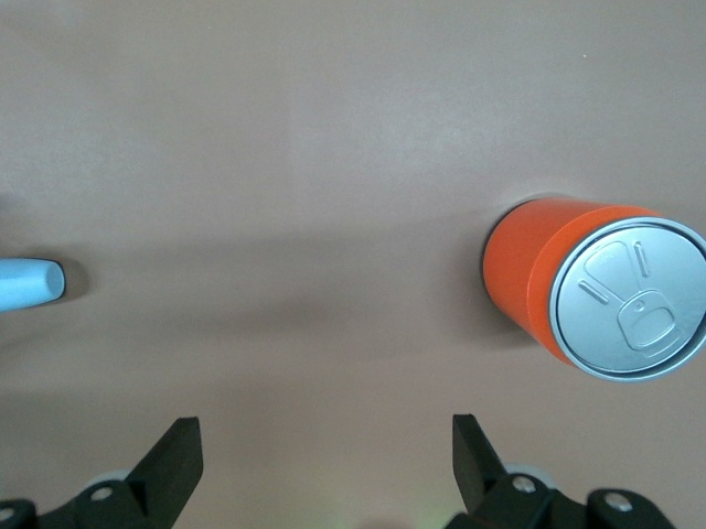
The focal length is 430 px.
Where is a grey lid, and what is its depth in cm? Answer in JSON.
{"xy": [629, 291], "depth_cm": 40.7}
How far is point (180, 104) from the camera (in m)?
0.57
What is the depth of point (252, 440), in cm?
67.2
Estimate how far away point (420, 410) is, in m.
0.66
